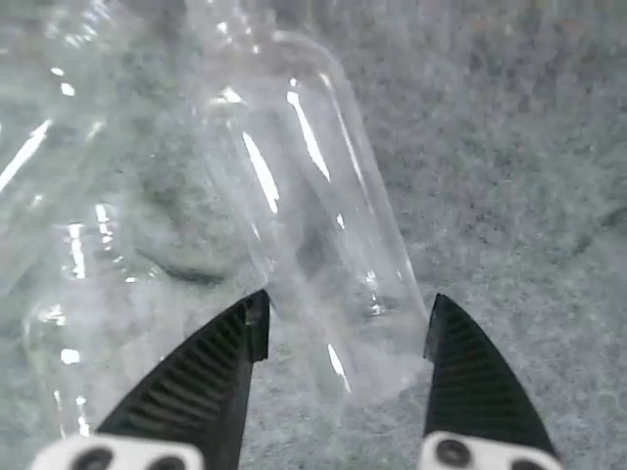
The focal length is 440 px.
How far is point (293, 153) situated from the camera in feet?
0.46

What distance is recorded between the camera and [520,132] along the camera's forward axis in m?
0.13

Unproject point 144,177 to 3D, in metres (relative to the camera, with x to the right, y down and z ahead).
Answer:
(-0.057, -0.019, 0.143)

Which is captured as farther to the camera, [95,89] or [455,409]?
[95,89]

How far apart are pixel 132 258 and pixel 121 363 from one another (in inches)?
1.74

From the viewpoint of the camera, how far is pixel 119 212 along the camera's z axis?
0.483 ft

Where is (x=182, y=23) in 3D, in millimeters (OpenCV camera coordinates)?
(-40, -61, 127)

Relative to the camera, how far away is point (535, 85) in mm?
130

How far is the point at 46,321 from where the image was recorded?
162mm

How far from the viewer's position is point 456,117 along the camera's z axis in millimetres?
133

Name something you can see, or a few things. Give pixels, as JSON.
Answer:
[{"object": "clear bottle", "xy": [313, 215]}]

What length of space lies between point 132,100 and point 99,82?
0.035ft

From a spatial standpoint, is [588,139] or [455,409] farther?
[588,139]

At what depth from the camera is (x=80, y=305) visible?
0.16 metres

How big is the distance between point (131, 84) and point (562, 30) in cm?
12.6

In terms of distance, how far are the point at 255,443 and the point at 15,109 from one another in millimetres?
146

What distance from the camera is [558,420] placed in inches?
6.69
